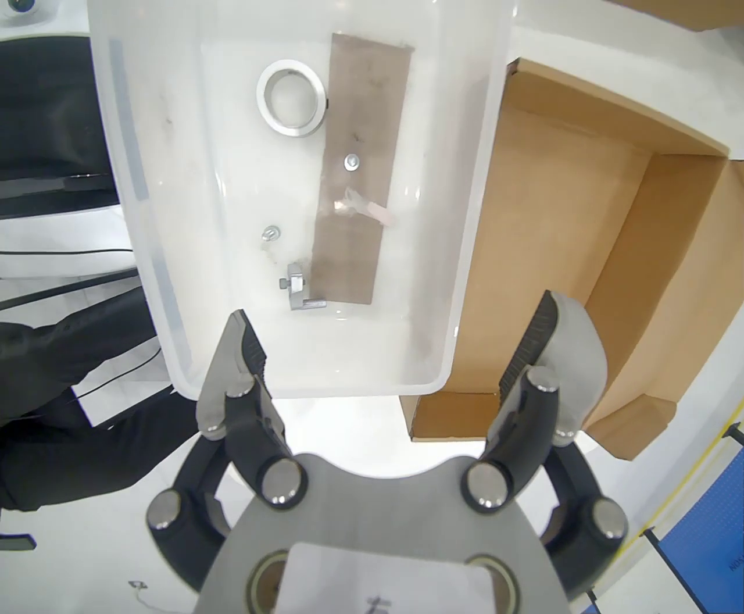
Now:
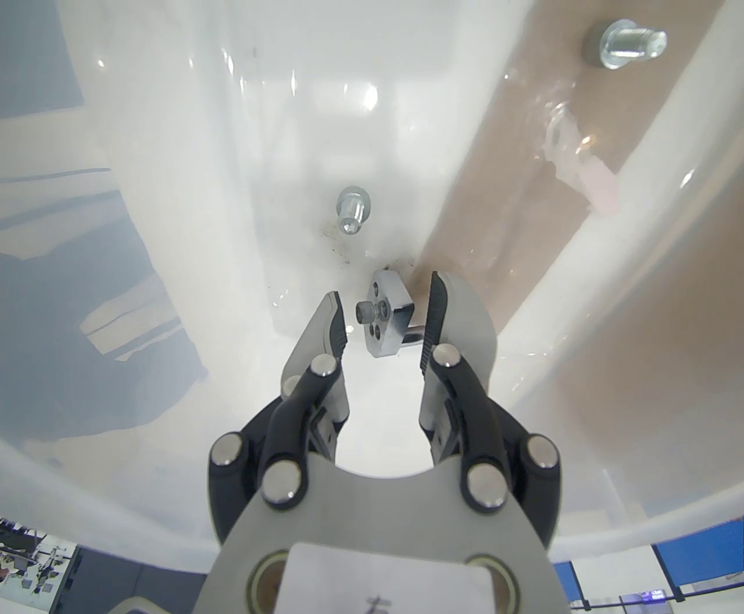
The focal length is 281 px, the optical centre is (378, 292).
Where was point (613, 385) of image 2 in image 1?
[432, 319]
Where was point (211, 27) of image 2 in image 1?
[212, 173]
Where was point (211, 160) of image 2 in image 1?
[212, 219]
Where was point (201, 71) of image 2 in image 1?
[209, 187]
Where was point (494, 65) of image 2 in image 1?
[315, 175]
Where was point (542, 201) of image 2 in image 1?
[357, 224]
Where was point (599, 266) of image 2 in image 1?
[405, 253]
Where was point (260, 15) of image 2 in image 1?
[229, 169]
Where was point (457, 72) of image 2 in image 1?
[302, 179]
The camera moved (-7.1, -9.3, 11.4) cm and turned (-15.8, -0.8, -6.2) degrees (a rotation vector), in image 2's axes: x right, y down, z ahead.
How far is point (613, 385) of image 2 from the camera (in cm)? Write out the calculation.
Match in image 1: (432, 319)
Lens distortion: small
Without the rotation = (432, 319) rotated by (15.8, 0.8, 6.2) degrees = (438, 247)
Parallax in x = 438 - 613 = -175 px
Pixels from centre = 438 - 378 = 60 px
Depth = (focal length * move right - pixels from centre * move ahead) / parallax = (281 * (-7.1) - 60 * 11.4) / (-175) = (-1995.1 - 684) / (-175) = -2679.1 / (-175) = 15.3 cm
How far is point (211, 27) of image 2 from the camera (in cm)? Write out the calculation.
Match in image 1: (212, 173)
Lens distortion: too large to triangulate
Depth ~ 7.2 cm
